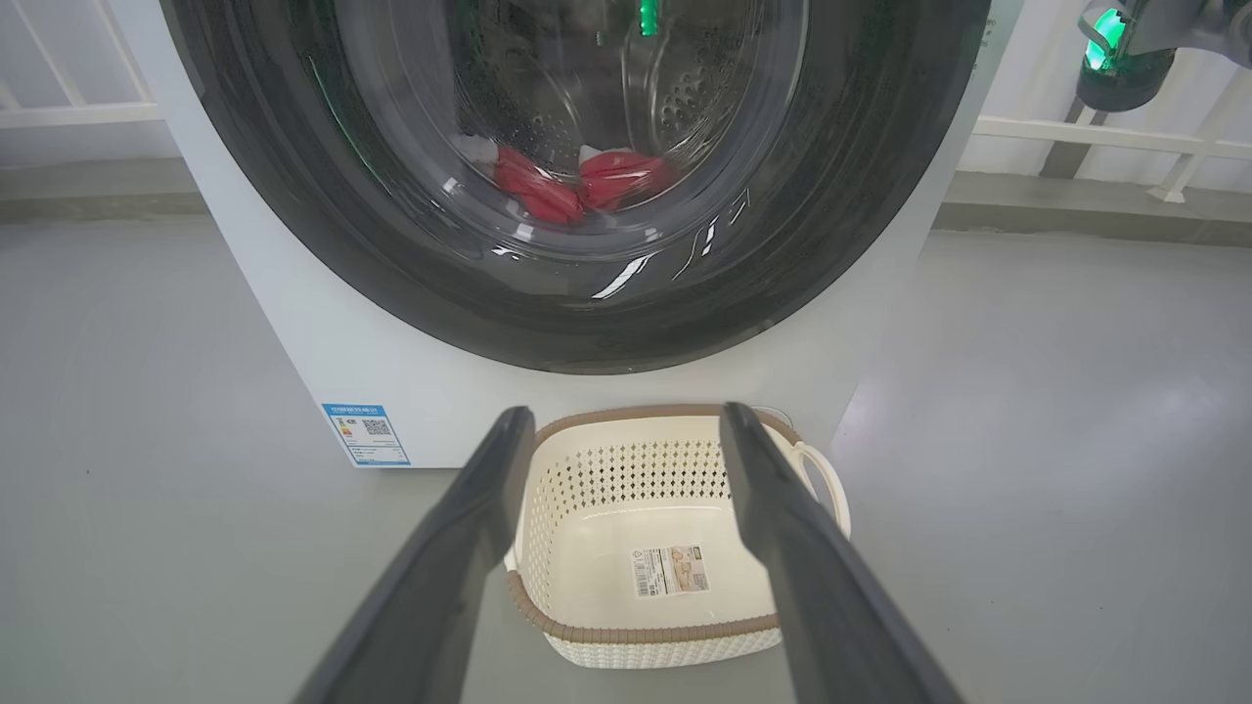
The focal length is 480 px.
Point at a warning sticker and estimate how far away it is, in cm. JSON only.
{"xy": [667, 568], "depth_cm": 49.8}
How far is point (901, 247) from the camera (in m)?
0.391
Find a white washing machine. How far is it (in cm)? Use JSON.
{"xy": [575, 203], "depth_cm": 43.1}
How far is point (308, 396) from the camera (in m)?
0.689
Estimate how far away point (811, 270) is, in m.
0.349
